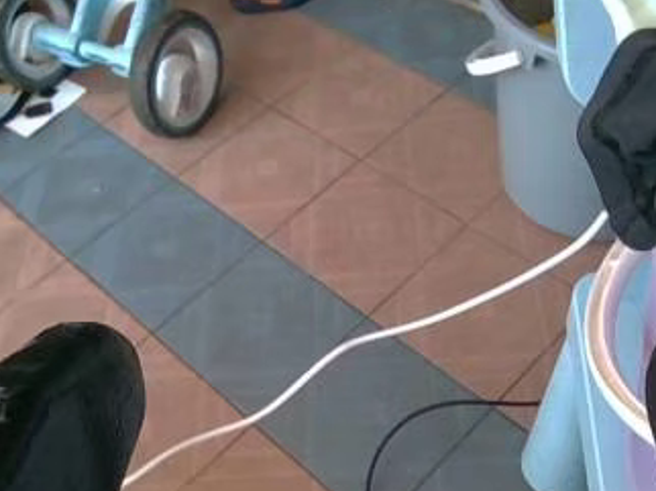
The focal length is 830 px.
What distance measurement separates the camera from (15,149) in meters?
1.248

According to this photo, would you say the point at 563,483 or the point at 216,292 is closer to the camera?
the point at 563,483

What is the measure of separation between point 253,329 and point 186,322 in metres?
0.086

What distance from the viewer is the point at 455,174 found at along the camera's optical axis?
112.0 cm

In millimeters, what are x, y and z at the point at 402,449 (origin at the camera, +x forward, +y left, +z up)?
(895, -82, -226)

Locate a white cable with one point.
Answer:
(306, 375)

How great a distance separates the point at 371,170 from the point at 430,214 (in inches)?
4.45

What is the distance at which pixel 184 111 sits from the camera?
1.186m

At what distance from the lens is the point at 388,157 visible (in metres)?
1.149

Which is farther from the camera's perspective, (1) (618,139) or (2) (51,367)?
(1) (618,139)

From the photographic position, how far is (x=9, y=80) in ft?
4.204

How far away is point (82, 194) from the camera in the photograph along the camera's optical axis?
1175 millimetres

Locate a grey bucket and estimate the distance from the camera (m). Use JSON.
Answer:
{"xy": [534, 76], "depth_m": 0.871}

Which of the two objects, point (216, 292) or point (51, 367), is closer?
point (51, 367)

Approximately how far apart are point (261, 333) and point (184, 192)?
263 millimetres

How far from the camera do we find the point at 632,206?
283mm

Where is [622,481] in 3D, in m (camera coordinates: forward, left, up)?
(0.543, -0.200, -0.161)

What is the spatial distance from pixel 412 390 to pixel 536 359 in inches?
5.85

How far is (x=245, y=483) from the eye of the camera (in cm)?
88.9
